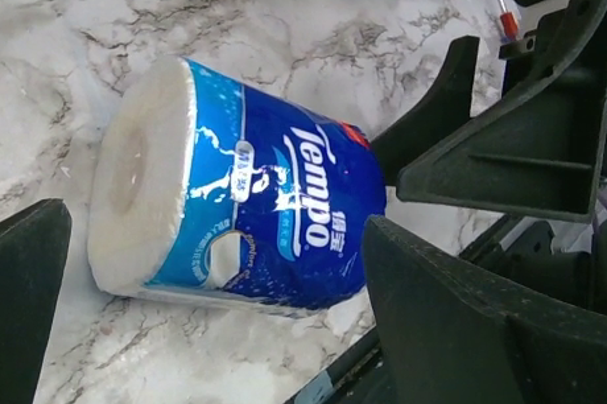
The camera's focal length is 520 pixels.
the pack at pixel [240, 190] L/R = right
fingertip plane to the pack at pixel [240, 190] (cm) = 3.9
